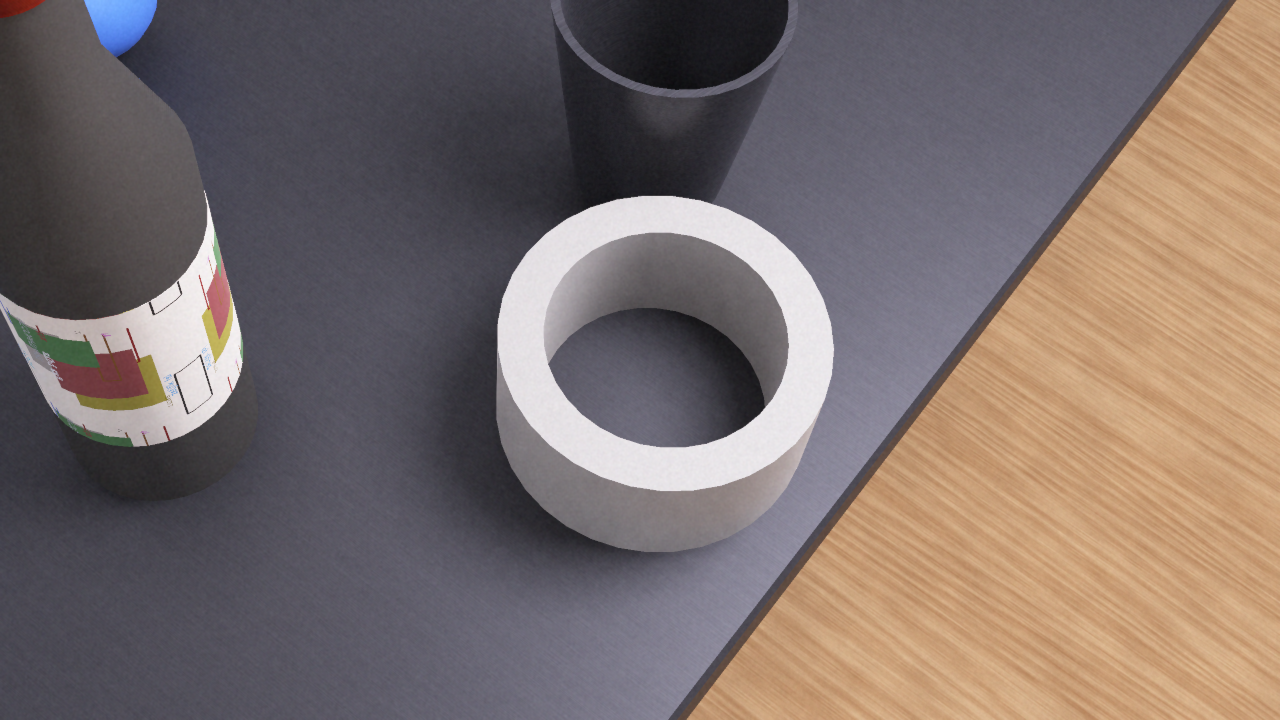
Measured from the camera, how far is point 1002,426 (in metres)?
1.36

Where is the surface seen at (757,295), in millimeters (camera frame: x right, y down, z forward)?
(38, -21, 535)

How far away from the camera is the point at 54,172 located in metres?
0.38

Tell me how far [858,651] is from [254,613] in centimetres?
81.5

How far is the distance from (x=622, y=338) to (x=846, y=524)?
2.538 ft

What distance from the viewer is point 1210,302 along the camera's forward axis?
1.44m

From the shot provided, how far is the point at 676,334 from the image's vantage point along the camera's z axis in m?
0.57

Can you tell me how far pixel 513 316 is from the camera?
0.51 metres

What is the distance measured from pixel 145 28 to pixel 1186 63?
1.328ft

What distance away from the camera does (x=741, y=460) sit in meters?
0.49

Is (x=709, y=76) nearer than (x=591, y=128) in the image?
No

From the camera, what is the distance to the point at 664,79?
0.60m

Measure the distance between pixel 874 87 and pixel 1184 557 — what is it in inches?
32.12

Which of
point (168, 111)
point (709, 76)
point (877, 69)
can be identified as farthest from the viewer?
point (877, 69)

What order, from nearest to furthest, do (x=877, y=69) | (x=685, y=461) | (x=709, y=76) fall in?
(x=685, y=461)
(x=709, y=76)
(x=877, y=69)

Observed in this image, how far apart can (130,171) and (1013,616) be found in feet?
3.31

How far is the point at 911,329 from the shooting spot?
1.896 feet

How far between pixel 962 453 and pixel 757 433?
2.884 ft

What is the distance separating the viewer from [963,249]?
59.6 cm

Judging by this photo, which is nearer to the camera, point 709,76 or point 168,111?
point 168,111

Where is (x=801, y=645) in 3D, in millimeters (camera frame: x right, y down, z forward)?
(122, 216, 1258)

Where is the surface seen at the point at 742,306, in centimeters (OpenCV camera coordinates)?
(3.4, -1.8, 54.8)
